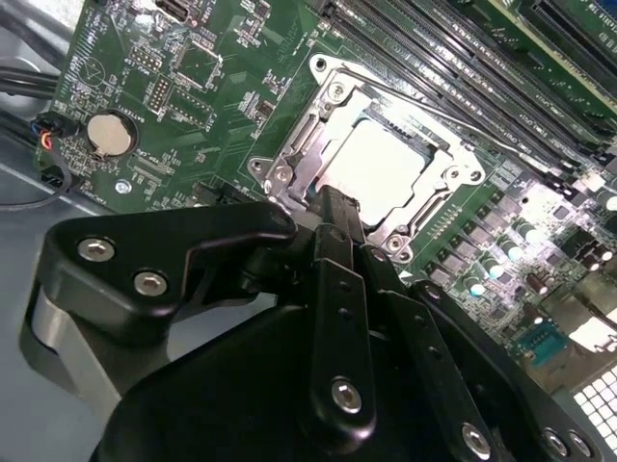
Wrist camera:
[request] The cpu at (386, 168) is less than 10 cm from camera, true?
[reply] No
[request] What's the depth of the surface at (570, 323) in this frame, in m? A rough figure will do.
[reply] It's roughly 0.21 m from the lens.
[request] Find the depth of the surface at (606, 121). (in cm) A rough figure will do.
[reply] Estimated at 16 cm.
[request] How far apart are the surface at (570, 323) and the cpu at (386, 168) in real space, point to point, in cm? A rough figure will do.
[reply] Close to 14 cm.
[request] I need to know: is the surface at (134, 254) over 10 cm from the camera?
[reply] No
